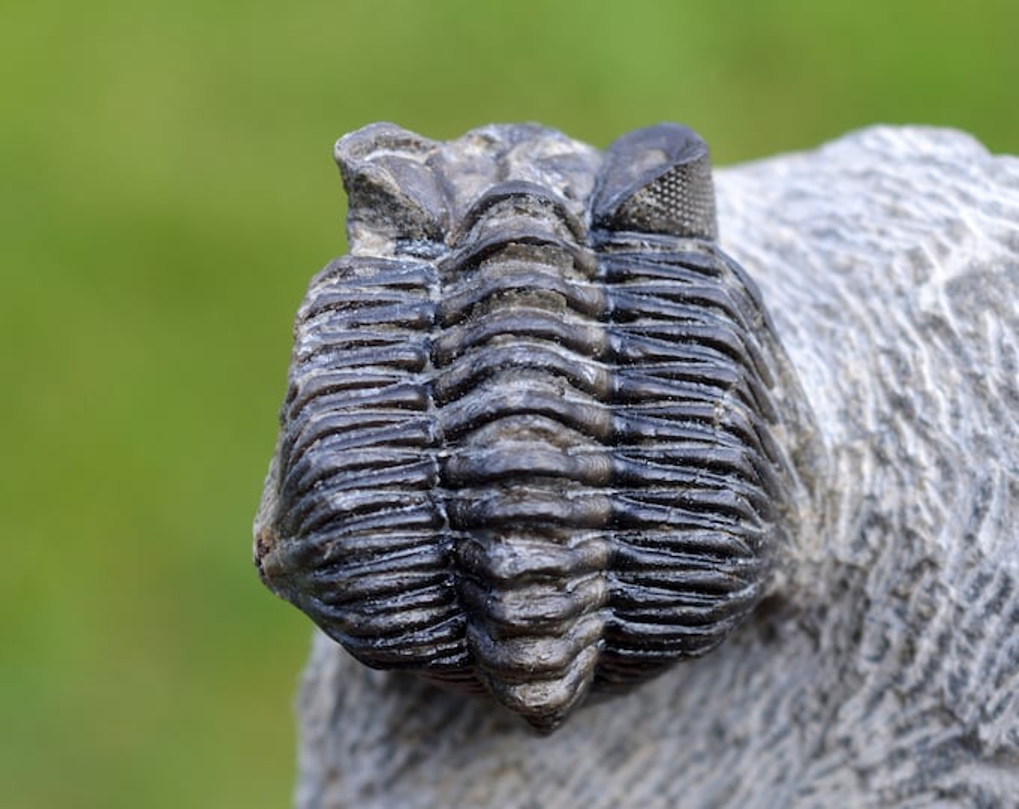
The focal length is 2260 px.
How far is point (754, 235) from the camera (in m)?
0.17
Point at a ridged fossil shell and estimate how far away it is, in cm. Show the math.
Pixel: (529, 417)
Opposite edges: (516, 709), (543, 129)
Size in the image = sqrt((543 - 516)**2 + (709 - 129)**2) = 581 px
Actual size ~ 3.5 cm
Depth = focal length * actual size / size in the image = 2260 * 3.5 / 581 = 13.6 cm
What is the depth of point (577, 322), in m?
0.14
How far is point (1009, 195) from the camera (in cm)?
15.9
